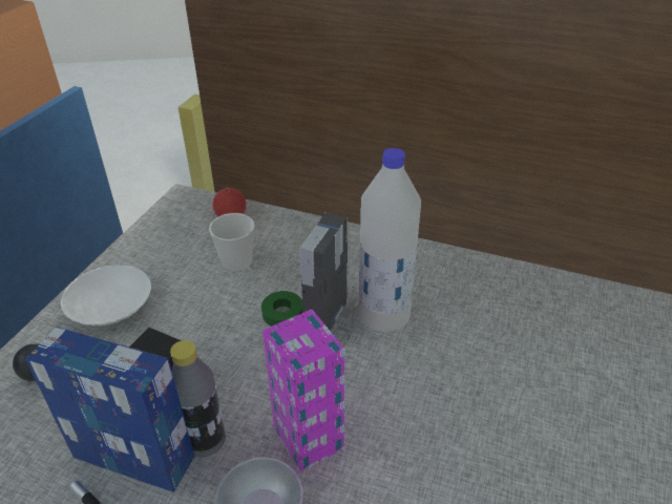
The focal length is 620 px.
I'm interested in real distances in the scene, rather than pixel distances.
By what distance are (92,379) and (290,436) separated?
0.855 feet

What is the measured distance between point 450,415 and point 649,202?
0.605 m

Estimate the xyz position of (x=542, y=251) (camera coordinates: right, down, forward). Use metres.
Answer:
(0.441, -0.001, 1.322)

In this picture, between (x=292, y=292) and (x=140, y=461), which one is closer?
(x=140, y=461)

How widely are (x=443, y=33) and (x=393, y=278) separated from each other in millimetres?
480

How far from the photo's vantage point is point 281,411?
80.1 centimetres

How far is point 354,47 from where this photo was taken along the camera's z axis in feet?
3.931

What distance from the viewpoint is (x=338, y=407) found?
0.788 meters

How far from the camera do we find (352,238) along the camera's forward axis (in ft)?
3.985

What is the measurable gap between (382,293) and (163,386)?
1.253 ft

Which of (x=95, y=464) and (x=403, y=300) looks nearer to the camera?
(x=95, y=464)

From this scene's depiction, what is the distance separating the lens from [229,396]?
0.924 meters

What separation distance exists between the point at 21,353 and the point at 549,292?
0.865 metres

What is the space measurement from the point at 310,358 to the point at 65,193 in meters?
0.876

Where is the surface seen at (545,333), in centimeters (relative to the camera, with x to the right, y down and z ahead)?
(34.4, 13.4, 101.8)

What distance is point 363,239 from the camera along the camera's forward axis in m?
0.932

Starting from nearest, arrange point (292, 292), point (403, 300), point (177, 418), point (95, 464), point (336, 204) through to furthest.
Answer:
1. point (177, 418)
2. point (95, 464)
3. point (403, 300)
4. point (292, 292)
5. point (336, 204)

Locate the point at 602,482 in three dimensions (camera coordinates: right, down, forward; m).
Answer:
(0.349, 0.303, 0.813)

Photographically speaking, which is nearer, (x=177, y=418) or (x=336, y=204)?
(x=177, y=418)

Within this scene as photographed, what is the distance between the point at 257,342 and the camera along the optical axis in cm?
100.6

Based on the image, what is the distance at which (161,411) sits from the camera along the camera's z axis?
72.6cm

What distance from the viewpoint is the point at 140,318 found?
1.050 meters

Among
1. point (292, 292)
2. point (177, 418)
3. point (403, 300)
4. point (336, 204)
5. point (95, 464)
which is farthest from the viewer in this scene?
point (336, 204)
